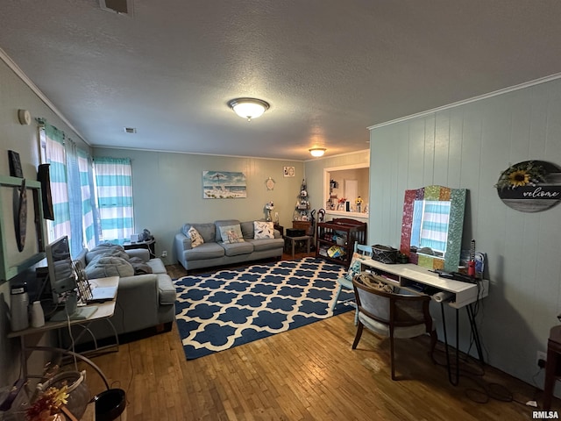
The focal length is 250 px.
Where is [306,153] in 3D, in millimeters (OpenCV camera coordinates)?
(569, -1264, 5539)

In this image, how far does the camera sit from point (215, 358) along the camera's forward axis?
242cm

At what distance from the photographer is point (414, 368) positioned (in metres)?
2.29

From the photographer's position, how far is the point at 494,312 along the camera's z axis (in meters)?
2.26

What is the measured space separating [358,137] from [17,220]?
12.9 feet

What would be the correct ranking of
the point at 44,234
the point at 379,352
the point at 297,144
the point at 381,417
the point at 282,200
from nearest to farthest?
the point at 381,417, the point at 44,234, the point at 379,352, the point at 297,144, the point at 282,200

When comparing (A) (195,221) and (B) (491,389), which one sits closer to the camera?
(B) (491,389)

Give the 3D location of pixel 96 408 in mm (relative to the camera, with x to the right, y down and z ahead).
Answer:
(-1193, 1284, 1635)

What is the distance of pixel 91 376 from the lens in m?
2.22

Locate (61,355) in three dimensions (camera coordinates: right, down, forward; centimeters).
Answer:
(-204, 136, 235)

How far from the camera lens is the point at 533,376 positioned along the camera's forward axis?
6.76 ft

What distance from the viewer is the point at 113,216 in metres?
4.66

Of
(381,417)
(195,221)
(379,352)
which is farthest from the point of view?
(195,221)

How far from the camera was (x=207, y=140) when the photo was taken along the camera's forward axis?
13.9 feet

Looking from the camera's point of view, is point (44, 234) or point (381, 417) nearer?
point (381, 417)

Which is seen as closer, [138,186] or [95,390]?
[95,390]

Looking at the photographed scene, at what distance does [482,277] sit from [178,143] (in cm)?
465

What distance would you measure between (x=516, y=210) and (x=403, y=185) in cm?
106

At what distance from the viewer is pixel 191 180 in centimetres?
552

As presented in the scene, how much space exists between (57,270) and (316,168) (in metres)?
5.57

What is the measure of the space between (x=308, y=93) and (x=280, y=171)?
4.41 m

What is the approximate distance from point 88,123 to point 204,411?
11.3 ft

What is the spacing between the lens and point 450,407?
187 cm
